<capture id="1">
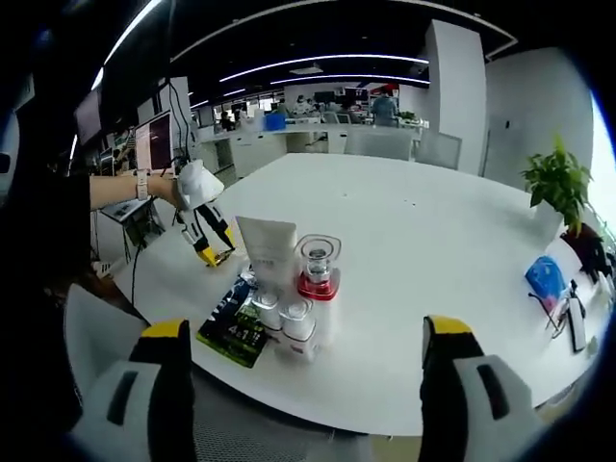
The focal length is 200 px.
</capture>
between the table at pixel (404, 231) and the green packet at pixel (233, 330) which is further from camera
The table.
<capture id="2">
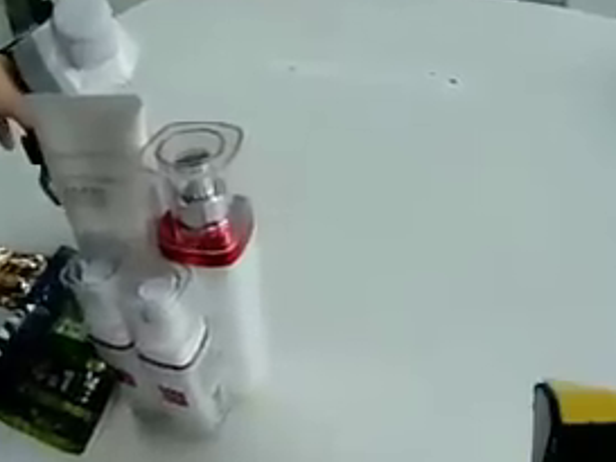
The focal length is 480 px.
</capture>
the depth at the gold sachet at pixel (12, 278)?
340 mm.
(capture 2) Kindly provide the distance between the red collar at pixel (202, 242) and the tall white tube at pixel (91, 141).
63 mm.
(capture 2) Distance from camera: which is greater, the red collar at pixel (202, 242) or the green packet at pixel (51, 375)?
The green packet.
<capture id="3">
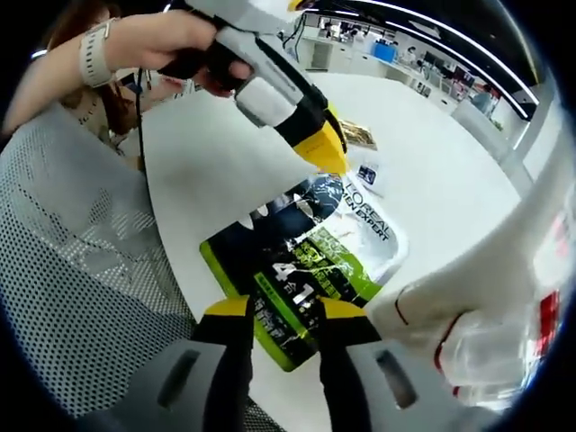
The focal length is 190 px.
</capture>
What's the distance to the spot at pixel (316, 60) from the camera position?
2643 mm.
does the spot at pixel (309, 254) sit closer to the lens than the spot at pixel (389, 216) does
Yes.
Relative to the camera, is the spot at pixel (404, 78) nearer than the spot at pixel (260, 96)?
No.
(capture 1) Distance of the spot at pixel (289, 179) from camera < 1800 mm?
Yes.
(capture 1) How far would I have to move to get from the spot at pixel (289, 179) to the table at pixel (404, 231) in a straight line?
511 mm.
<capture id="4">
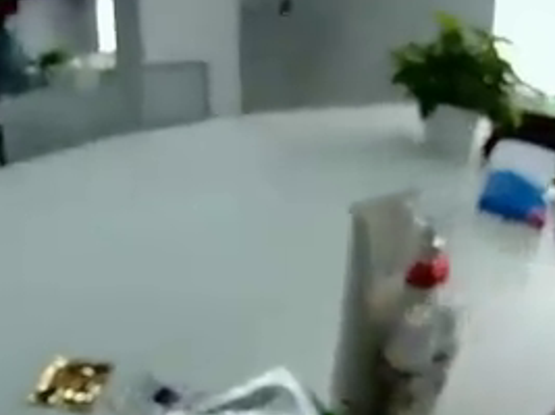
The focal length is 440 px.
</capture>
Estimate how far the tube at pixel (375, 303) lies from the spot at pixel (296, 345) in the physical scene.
162 mm.
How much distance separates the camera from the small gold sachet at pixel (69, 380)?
341 mm.
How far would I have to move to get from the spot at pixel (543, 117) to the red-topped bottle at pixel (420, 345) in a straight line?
1161 mm.
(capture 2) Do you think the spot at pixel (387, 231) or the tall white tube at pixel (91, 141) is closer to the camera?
The tall white tube at pixel (91, 141).
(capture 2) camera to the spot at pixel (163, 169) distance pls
177 mm.
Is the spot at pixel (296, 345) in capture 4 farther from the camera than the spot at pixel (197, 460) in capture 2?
Yes.
